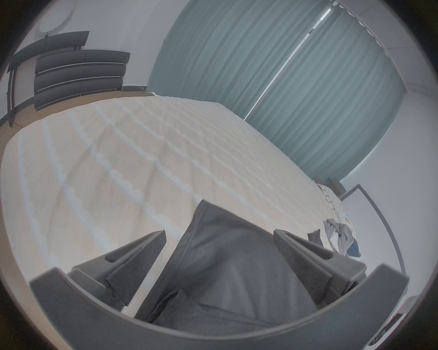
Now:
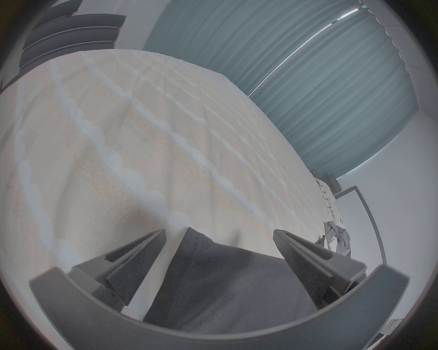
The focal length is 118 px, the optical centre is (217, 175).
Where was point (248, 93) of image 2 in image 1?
[245, 115]
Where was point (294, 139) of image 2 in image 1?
[292, 150]
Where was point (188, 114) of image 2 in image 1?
[197, 147]
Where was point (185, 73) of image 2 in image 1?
[190, 112]
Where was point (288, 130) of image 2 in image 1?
[285, 143]
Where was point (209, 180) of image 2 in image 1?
[212, 183]
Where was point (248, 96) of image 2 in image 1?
[245, 118]
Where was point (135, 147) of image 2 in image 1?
[174, 167]
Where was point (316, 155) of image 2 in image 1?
[316, 162]
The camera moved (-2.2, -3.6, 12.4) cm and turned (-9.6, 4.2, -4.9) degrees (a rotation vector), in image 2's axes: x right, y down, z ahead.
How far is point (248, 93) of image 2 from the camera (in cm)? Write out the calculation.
Same point in image 1: (245, 115)
Lens distortion: too large to triangulate
Estimated depth ≈ 109.6 cm
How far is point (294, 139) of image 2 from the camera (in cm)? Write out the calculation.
Same point in image 1: (292, 150)
Lens distortion: too large to triangulate
Estimated depth ≈ 123.7 cm
